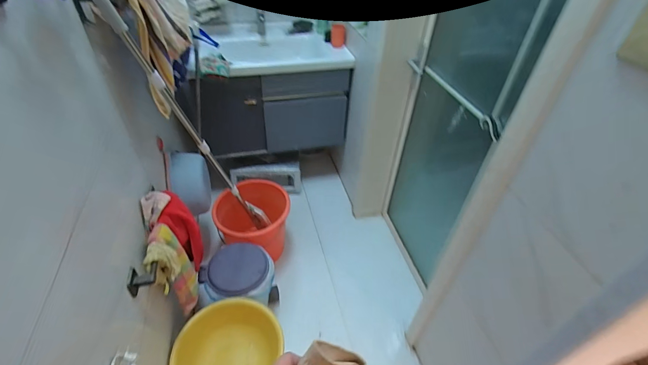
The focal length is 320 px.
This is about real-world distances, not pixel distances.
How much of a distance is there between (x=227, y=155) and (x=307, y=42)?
29.13 inches

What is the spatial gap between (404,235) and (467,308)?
814mm

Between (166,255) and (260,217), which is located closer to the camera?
(166,255)

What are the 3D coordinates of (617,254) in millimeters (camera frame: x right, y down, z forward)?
(481, 117, 531)

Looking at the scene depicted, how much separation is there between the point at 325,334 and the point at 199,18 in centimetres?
157.7

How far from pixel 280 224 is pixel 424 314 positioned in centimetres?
69.9

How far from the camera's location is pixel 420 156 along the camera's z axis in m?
1.641

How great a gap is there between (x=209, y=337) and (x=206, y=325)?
0.137 ft

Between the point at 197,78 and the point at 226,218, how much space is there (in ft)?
2.055

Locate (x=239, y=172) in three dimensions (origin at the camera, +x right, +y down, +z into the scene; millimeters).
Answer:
(-482, -55, 1844)

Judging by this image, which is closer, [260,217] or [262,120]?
[260,217]

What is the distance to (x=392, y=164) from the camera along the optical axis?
1.643 meters

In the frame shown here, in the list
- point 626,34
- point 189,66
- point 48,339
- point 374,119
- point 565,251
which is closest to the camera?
point 626,34

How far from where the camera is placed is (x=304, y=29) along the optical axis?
1783mm

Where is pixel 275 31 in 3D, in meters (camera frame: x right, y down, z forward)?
(-0.261, -0.814, 1.747)

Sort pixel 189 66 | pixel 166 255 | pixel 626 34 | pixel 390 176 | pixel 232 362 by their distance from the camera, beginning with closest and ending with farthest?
pixel 626 34, pixel 166 255, pixel 232 362, pixel 189 66, pixel 390 176

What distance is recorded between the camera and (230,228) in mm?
1503

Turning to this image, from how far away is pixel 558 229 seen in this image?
0.640 metres

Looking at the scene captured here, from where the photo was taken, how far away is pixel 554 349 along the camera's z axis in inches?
27.81

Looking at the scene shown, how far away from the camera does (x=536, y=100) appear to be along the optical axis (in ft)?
2.074

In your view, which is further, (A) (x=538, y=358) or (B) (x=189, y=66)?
(B) (x=189, y=66)

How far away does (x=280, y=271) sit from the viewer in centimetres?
161.1

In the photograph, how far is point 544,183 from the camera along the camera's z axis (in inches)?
25.59
